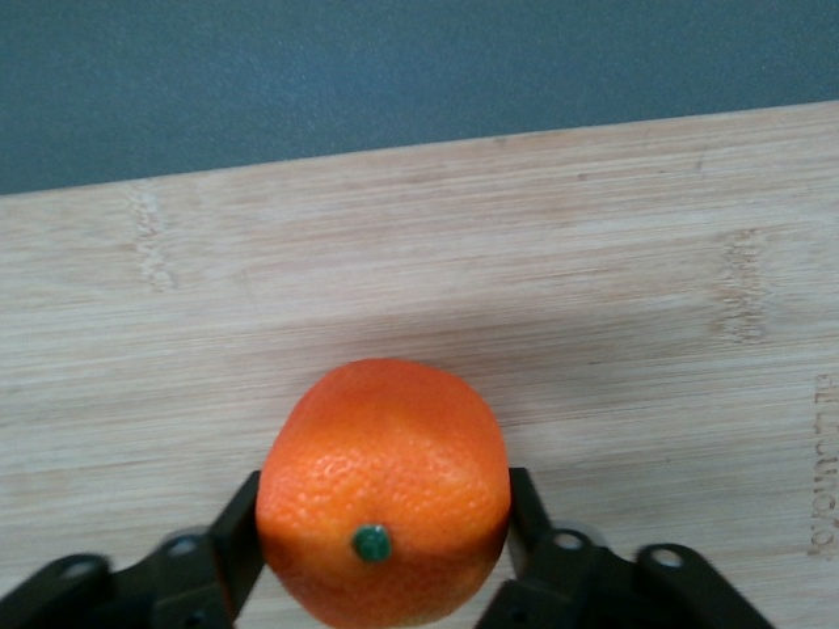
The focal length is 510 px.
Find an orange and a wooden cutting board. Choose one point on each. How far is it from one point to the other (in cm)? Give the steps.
Orange: at (383, 498), depth ≈ 11.4 cm
Wooden cutting board: at (627, 282), depth ≈ 16.0 cm
Offset across the image ≈ 9.0 cm
Depth offset = 16.0 - 11.4 = 4.6 cm
Total distance = √(offset across the image² + depth offset²) = √(9.0² + 4.6²) = 10.1 cm
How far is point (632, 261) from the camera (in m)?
0.158
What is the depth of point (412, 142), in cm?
16.4
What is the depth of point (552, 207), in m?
0.155
